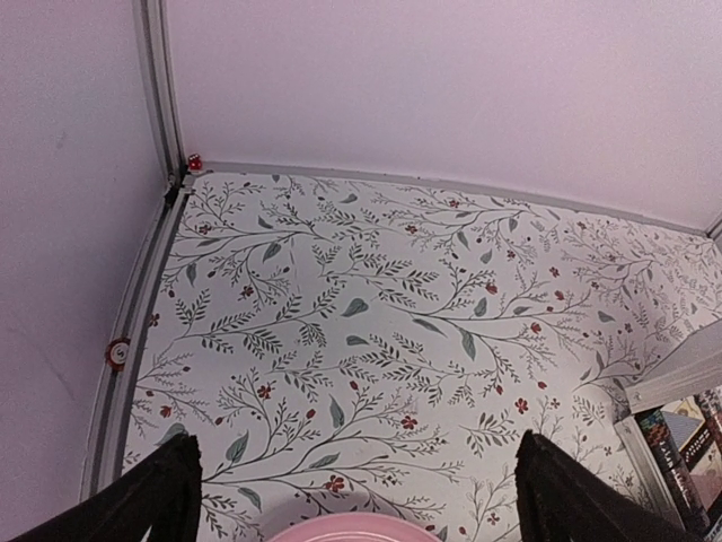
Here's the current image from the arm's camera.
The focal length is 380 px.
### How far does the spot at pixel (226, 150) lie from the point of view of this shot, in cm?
Close to 53.0 cm.

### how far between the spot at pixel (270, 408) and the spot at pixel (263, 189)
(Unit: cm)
Just about 29.0 cm.

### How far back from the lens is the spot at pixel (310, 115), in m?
Approximately 0.492 m.

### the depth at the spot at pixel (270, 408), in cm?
Roughly 33.1 cm.

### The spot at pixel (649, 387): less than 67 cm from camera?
Yes.

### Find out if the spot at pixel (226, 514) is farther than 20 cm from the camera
Yes.

